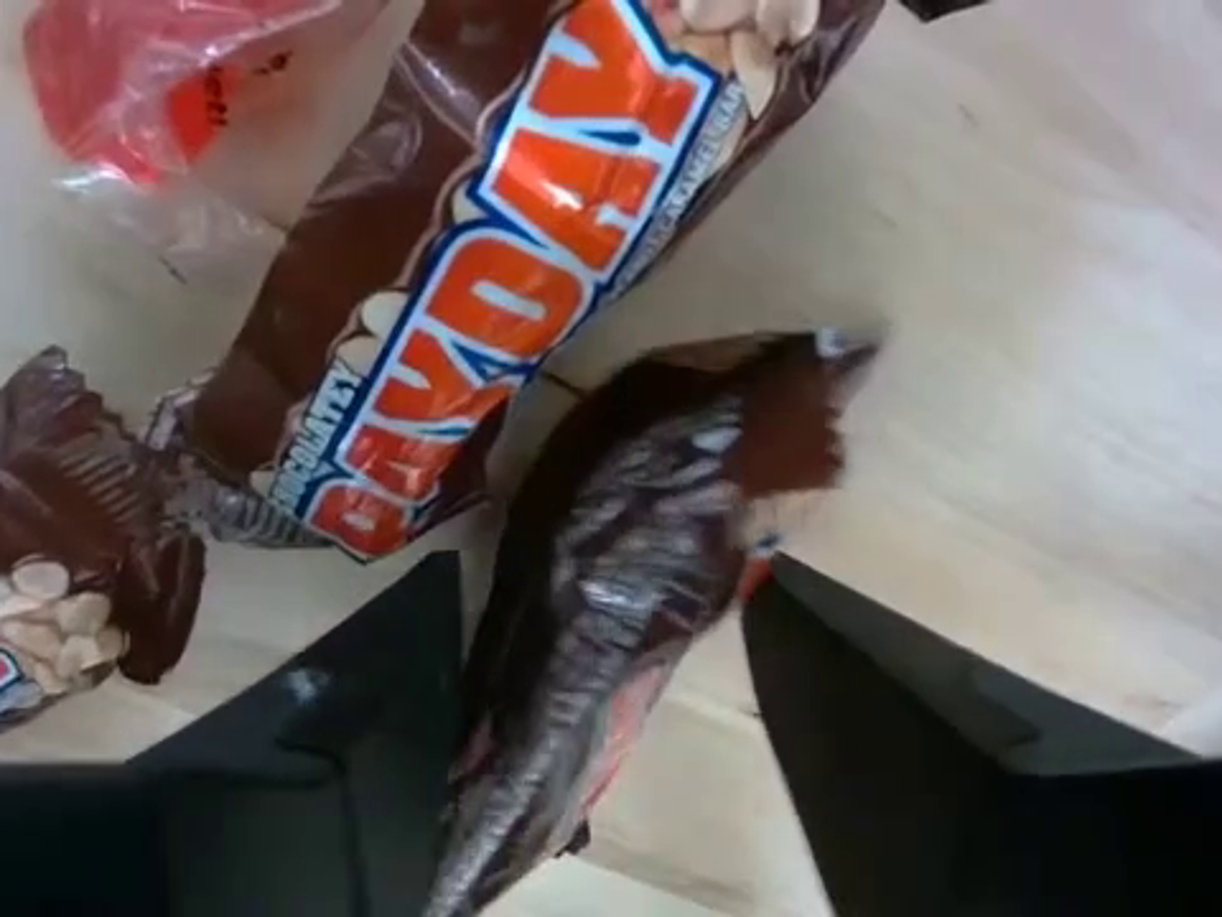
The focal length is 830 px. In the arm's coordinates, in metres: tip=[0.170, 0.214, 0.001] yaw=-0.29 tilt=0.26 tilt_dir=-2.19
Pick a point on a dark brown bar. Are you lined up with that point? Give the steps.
Dark brown bar: at (625, 612)
Going straight down, the gripper lands at: (627, 596)
Error right in the image ≈ -0.001 m
Error up in the image ≈ 0.012 m
Image right, in the arm's axes = (cos(yaw), sin(yaw)) = (cos(-0.29), sin(-0.29)) = (0.958, -0.286)
Image up, in the arm's axes = (-sin(yaw), cos(yaw)) = (0.286, 0.958)
Move = error right × image right + error up × image up = -0.001 × (0.958, -0.286) + 0.012 × (0.286, 0.958) = (0.002, 0.012) m
Goal = tip + move = (0.170, 0.214) + (0.002, 0.012) = (0.172, 0.226) m
Distance to move = √(0.002² + 0.012²) = 0.012 m
Lined up (within 0.02 m)? 0.012 < 0.02, so yes
